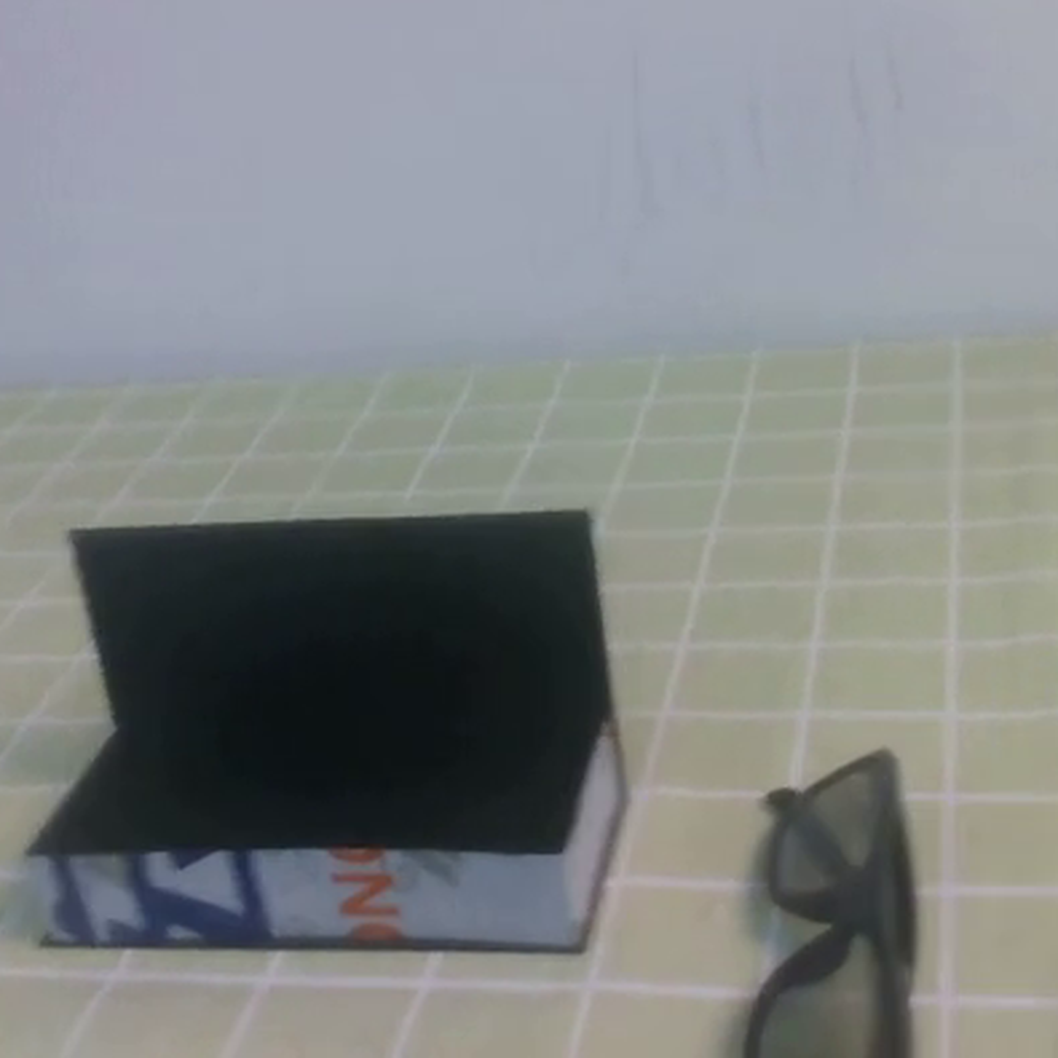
Prompt: Before I do anything, I need to know how wide the black lid at pixel (336,681) is.
Response: 9.4 cm

Prompt: What is the longest dimension of the black lid at pixel (336,681)?
Response: 15.7 cm

Prompt: What's the camera's distance to the black lid at pixel (336,681)?
Response: 49.3 cm

